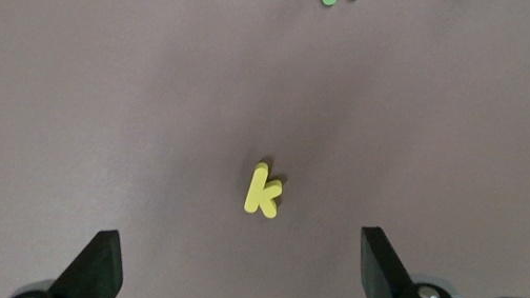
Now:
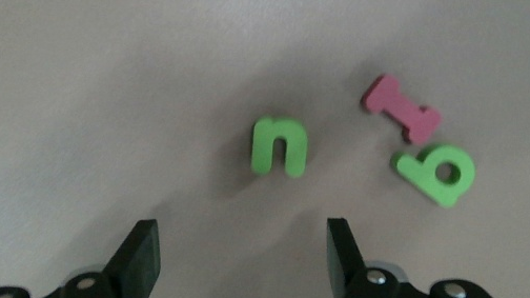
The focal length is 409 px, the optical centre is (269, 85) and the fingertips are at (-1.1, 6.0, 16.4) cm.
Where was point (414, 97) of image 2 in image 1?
out of view
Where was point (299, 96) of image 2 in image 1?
out of view
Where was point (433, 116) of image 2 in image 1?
out of view
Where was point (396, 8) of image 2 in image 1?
out of view
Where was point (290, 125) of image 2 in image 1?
out of view
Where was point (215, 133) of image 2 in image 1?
out of view
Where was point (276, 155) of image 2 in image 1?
out of view
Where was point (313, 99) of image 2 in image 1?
out of view
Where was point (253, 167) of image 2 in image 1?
[324, 1]
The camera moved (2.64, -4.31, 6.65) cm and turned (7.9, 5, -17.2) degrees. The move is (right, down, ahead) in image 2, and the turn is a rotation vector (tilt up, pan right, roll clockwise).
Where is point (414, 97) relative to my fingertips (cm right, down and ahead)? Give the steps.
In image 1: out of view, so can't triangulate
Depth ≈ 17.8 cm
Right of the camera = (x - centre x) · depth / focal length = (414 - 269) · 17.8 / 409 = 6.3 cm
Down from the camera = (y - centre y) · depth / focal length = (97 - 85) · 17.8 / 409 = 0.5 cm
From the fingertips = (right, down, depth) - fingertips = (6.3, 0.5, 17.8) - (-1.1, 6.0, 16.4) = (7.4, -5.5, 1.4) cm
Would closing now pinch that exact spot? no
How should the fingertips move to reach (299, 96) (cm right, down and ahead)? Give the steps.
In image 1: out of view, so can't triangulate
Depth ≈ 17.7 cm
Right of the camera = (x - centre x) · depth / focal length = (299 - 269) · 17.7 / 409 = 1.3 cm
Down from the camera = (y - centre y) · depth / focal length = (96 - 85) · 17.7 / 409 = 0.5 cm
From the fingertips = (right, down, depth) - fingertips = (1.3, 0.5, 17.7) - (-1.1, 6.0, 16.4) = (2.4, -5.5, 1.3) cm
Would closing now pinch that exact spot? no
